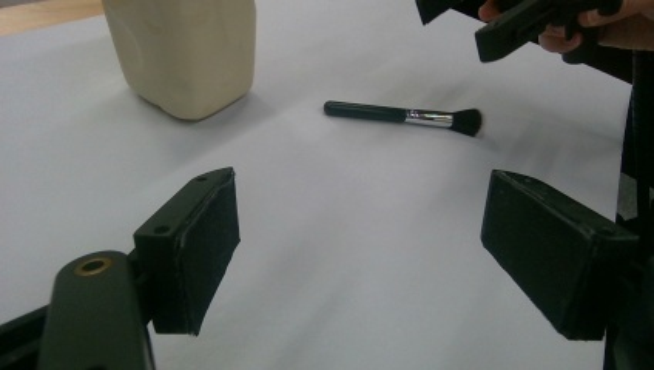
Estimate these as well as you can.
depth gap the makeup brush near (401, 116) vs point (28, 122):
69 millimetres.
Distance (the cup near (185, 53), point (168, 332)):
186 millimetres.
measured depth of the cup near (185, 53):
209 millimetres.
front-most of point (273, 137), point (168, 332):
Point (168, 332).
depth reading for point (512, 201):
88 millimetres.
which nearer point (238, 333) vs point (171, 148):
Point (238, 333).
